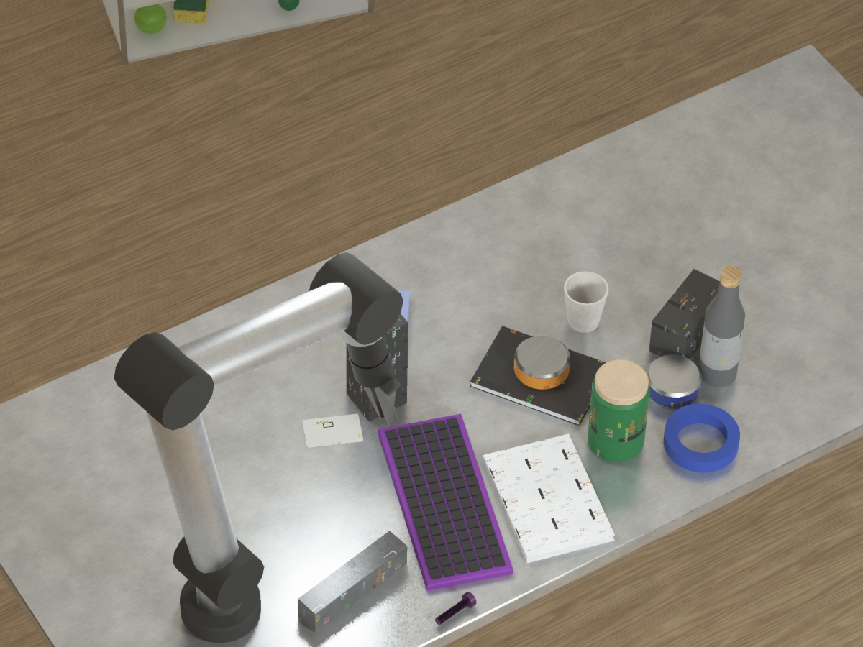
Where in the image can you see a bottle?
(723, 331)

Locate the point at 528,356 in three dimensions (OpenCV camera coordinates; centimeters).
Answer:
(14.9, 5.0, 489.9)

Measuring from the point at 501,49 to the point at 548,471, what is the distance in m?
1.704

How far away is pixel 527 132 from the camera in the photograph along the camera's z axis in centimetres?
617.5

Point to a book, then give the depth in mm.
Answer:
[548, 498], 4765 mm

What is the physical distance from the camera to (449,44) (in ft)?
20.758

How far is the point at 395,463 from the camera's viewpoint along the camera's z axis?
15.741 feet

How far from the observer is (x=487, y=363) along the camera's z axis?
4.934m

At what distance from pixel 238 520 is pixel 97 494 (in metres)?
0.216

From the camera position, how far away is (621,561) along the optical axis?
5.515m

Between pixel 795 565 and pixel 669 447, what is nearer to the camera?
pixel 669 447

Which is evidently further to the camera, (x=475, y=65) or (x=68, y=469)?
(x=475, y=65)

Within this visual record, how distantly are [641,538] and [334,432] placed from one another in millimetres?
496

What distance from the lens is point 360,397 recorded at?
15.937ft

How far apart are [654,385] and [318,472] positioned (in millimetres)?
530

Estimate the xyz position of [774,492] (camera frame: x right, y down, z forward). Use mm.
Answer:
(601, 296, 5618)

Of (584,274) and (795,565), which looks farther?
(795,565)

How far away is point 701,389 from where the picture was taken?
492.4cm

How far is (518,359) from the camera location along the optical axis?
16.057 feet
